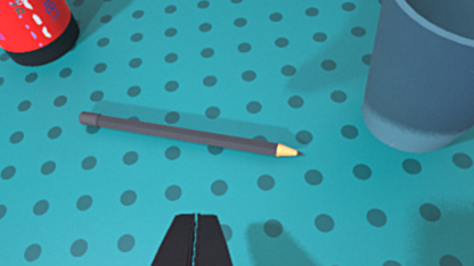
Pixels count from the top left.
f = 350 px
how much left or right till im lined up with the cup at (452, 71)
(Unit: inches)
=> 3.6 right
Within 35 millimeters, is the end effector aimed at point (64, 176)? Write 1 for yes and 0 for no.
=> 0
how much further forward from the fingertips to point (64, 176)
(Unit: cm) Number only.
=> 7.6
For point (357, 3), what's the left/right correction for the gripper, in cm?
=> 10.7 right
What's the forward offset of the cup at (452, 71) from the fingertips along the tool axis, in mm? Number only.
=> 22
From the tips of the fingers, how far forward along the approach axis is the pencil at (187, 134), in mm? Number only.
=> 82
